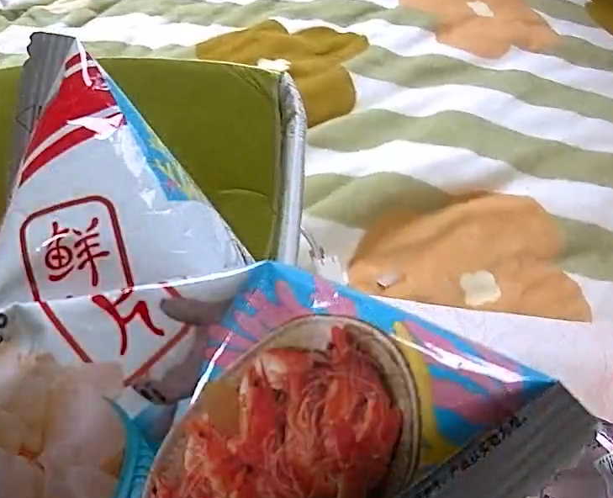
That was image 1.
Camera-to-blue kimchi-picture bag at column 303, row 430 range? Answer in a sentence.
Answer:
Relative to the camera, the blue kimchi-picture bag at column 303, row 430 sits at a depth of 2.7 inches.
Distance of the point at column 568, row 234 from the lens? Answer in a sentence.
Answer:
The camera is separated from the point at column 568, row 234 by 22.7 inches.
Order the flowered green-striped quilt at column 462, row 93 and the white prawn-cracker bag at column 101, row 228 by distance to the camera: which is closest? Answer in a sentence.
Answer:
Of the flowered green-striped quilt at column 462, row 93 and the white prawn-cracker bag at column 101, row 228, the shallower in depth is the white prawn-cracker bag.
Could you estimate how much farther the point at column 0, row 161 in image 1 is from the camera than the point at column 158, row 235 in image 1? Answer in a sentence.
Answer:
Depth-wise, the point at column 0, row 161 in image 1 exceeds the point at column 158, row 235 in image 1 by 7.2 inches.
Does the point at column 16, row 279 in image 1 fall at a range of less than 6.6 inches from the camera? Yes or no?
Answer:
yes
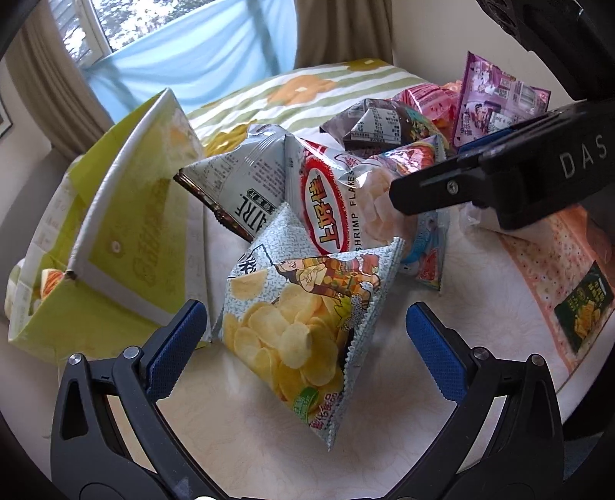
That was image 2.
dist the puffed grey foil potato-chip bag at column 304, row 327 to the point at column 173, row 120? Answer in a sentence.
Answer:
Going straight from the puffed grey foil potato-chip bag at column 304, row 327 to the point at column 173, row 120 covers 10.0 inches.
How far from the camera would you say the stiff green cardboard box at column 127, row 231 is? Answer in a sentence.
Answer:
From the viewpoint of this photo, the stiff green cardboard box at column 127, row 231 is 4.2 inches away.
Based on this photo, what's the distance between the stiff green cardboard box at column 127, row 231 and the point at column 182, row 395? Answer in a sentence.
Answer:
The distance from the stiff green cardboard box at column 127, row 231 to the point at column 182, row 395 is 5.4 inches.
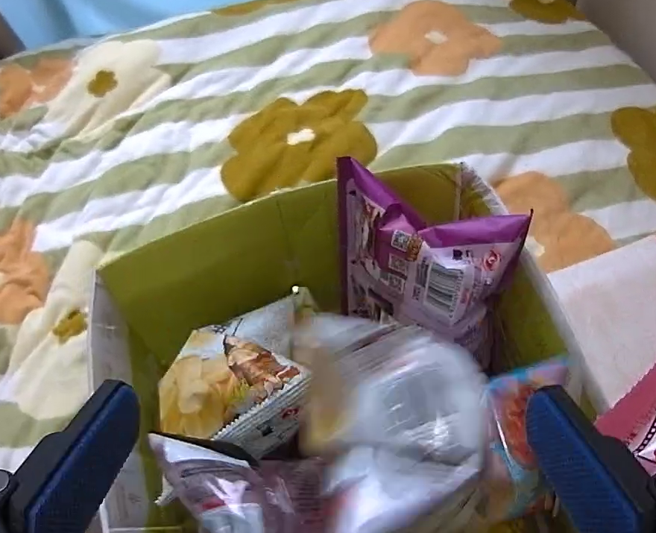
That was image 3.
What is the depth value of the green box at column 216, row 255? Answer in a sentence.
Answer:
Seen from the camera, the green box at column 216, row 255 lies at a depth of 11.3 inches.
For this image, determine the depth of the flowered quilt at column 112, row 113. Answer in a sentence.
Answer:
The flowered quilt at column 112, row 113 has a depth from the camera of 30.8 inches.
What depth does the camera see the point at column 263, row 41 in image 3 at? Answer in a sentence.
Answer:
The estimated depth of the point at column 263, row 41 in image 3 from the camera is 34.4 inches.
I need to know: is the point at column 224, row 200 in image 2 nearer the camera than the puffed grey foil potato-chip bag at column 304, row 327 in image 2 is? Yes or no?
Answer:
no
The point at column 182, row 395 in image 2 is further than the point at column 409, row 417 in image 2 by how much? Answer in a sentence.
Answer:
Taking the point at column 409, row 417 in image 2 as the reference, the point at column 182, row 395 in image 2 is farther away by 1.3 inches.
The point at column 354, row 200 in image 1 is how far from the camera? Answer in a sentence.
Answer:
The depth of the point at column 354, row 200 in image 1 is 21.9 inches.
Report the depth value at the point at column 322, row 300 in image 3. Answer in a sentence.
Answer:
The distance between the camera and the point at column 322, row 300 in image 3 comes out to 13.9 inches.
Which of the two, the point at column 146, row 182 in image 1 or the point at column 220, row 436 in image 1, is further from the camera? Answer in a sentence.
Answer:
Depth comparison of the point at column 146, row 182 in image 1 and the point at column 220, row 436 in image 1: the farther is the point at column 146, row 182 in image 1.
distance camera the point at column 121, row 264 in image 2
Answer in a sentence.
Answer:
The distance between the camera and the point at column 121, row 264 in image 2 comes out to 3.7 inches.
